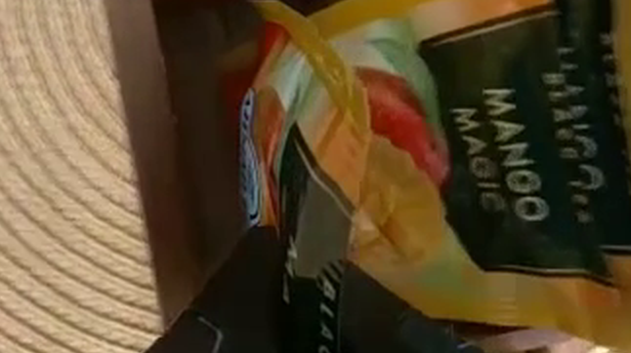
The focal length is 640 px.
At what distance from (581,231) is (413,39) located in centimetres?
4.1

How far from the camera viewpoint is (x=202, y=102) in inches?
5.76

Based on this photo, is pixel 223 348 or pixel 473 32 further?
pixel 473 32

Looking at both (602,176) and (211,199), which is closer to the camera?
(602,176)

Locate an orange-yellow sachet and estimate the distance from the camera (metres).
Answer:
(393, 117), 0.116 metres

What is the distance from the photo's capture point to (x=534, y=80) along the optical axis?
0.331ft

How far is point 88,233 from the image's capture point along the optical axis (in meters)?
0.153

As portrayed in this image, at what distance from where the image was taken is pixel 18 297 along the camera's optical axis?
15.1cm

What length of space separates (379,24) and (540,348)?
6.7cm

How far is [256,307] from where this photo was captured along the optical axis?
75mm

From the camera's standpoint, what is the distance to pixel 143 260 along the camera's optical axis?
0.157 metres

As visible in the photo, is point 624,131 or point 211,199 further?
point 211,199

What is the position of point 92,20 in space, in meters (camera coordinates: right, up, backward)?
(-0.054, 0.038, -0.147)

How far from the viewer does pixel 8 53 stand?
0.143 meters

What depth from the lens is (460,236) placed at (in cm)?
11.7

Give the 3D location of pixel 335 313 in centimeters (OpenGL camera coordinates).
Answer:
(0.2, -1.6, -7.9)

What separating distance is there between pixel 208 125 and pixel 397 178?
5.1 cm
